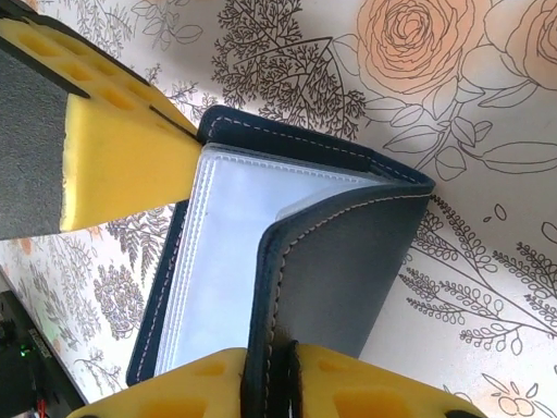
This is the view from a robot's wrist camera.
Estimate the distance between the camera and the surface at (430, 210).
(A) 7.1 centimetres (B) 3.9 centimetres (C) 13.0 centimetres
C
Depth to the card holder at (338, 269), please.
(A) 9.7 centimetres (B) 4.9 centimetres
A
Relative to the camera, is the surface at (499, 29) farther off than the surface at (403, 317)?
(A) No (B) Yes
A
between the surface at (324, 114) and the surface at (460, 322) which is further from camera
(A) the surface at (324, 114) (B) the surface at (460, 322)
A
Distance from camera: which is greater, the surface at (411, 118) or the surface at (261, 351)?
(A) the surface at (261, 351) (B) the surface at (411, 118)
B
